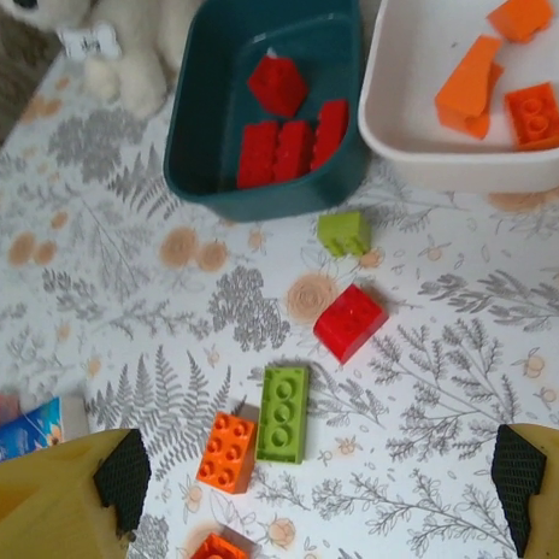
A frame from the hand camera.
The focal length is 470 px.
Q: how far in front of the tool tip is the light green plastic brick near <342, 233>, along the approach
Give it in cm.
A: About 25 cm.
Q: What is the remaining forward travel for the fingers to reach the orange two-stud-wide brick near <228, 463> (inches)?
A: 6 in more.
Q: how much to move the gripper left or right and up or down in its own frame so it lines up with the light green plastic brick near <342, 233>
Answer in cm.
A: The gripper should go 2 cm to the right and 5 cm down.
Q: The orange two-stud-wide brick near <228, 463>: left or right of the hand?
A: Going by the photo, left.
